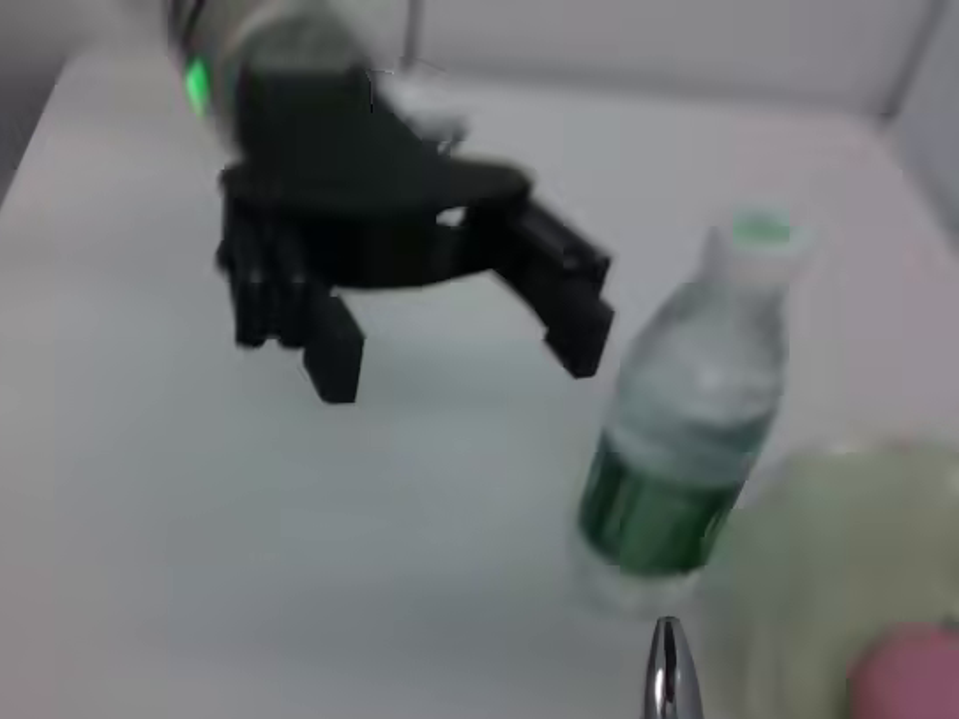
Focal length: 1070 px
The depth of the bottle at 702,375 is 38 centimetres.
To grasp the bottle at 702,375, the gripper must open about 6 centimetres.
